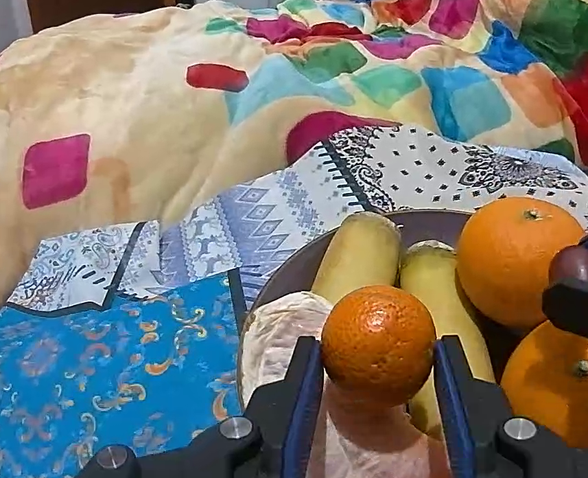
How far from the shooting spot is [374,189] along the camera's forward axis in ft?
1.101

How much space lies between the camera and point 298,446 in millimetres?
79

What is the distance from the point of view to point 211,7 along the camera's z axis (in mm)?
788

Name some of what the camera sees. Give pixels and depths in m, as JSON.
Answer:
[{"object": "plate", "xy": [434, 220], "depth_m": 0.240}]

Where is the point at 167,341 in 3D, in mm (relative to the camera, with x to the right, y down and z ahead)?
(-69, 53, 213)

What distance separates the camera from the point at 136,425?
18.1 cm

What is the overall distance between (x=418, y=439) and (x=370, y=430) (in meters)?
0.017

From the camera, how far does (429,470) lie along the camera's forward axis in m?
0.117

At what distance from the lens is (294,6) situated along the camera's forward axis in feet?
2.903

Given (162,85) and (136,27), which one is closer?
(162,85)

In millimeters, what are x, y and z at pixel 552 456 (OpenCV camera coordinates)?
(45, 40, 59)

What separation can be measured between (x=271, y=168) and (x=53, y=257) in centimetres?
22.1

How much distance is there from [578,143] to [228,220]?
46.1 cm

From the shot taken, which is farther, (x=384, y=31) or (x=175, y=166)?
(x=384, y=31)

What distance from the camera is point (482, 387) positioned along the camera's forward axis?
0.085 metres

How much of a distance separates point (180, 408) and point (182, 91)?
380 millimetres

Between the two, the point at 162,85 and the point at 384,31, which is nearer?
the point at 162,85

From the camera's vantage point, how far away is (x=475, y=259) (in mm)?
160
